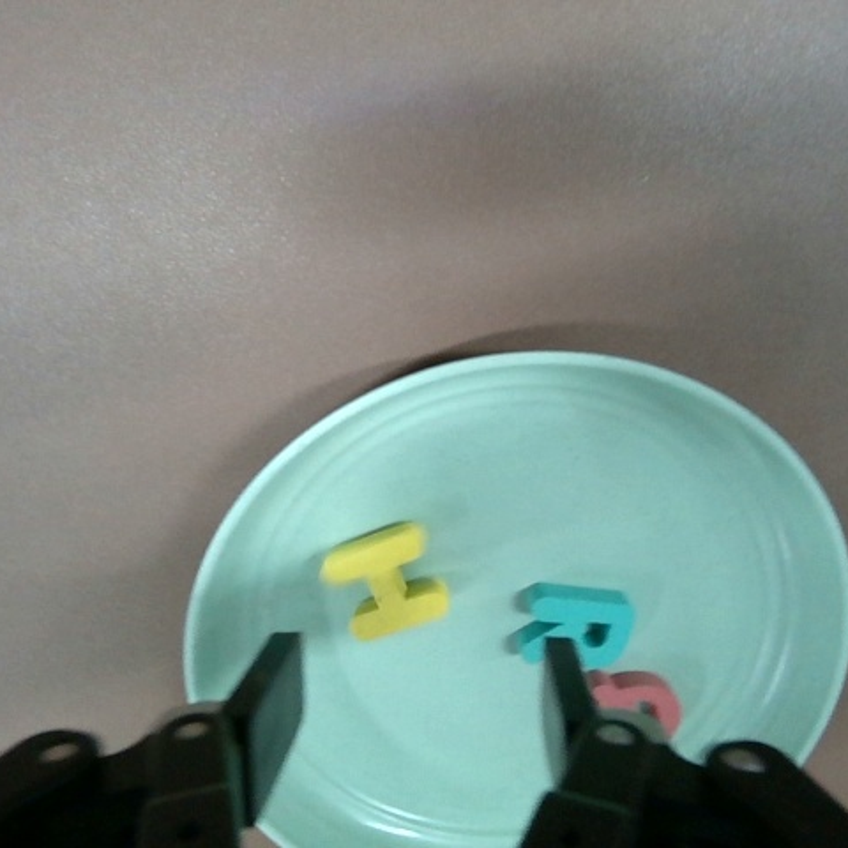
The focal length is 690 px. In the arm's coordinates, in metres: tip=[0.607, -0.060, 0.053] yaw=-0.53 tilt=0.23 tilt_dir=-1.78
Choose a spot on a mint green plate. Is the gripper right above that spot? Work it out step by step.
Mint green plate: pixel (583, 469)
Going straight down, the gripper lands at: (419, 587)
Offset right in the image ≈ 0.051 m
Offset up in the image ≈ 0.035 m
Image right, in the arm's axes = (cos(yaw), sin(yaw)) = (cos(-0.53), sin(-0.53)) = (0.863, -0.506)
Image up, in the arm's axes = (-sin(yaw), cos(yaw)) = (0.506, 0.863)
Move = offset right * image right + offset up * image up = 0.051 * (0.863, -0.506) + 0.035 * (0.506, 0.863) = (0.062, 0.004) m
Goal = tip + move = (0.607, -0.060) + (0.062, 0.004) = (0.669, -0.056) m
Length of the move = sqrt(0.062^2 + 0.004^2) = 0.062 m
Lined up (within 0.02 m)? 0.062 >= 0.02, so no
